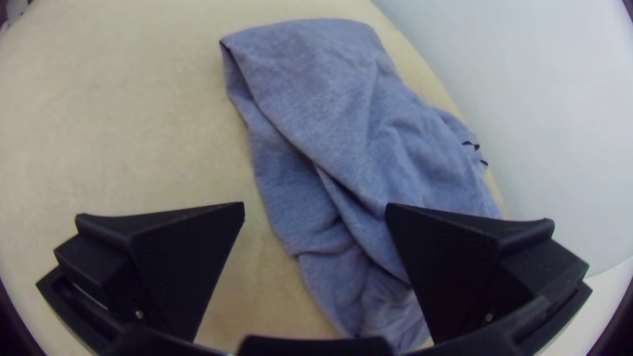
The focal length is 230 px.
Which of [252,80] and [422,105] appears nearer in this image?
[252,80]

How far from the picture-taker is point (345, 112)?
0.429ft

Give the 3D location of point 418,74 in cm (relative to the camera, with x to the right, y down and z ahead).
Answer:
(16.3, -12.3, 32.5)

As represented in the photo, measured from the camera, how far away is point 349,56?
0.15 m

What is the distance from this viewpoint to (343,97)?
134mm

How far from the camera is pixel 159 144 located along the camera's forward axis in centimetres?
12.3

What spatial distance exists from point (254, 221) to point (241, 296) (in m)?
0.05

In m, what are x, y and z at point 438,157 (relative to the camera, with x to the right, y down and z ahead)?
(0.089, 0.005, 0.148)

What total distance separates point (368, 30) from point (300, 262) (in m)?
0.20

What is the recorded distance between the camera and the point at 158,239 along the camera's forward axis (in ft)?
0.15

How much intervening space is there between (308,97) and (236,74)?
0.07 meters

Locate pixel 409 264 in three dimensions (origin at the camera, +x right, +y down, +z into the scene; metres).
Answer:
(0.039, 0.048, 0.081)

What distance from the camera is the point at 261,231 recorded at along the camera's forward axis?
0.14 meters

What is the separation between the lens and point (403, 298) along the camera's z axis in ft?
0.35

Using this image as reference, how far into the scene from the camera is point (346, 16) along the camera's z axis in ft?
0.98

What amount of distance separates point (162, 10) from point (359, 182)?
24.6 cm

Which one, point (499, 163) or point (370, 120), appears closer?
point (370, 120)

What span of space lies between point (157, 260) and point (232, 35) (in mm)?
146

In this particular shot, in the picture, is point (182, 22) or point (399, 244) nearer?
point (399, 244)

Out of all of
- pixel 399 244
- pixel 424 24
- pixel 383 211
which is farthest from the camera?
pixel 424 24

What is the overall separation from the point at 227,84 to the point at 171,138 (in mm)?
60

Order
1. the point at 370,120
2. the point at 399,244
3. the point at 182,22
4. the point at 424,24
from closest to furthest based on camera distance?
the point at 399,244 → the point at 370,120 → the point at 182,22 → the point at 424,24

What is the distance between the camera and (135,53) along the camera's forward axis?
132mm
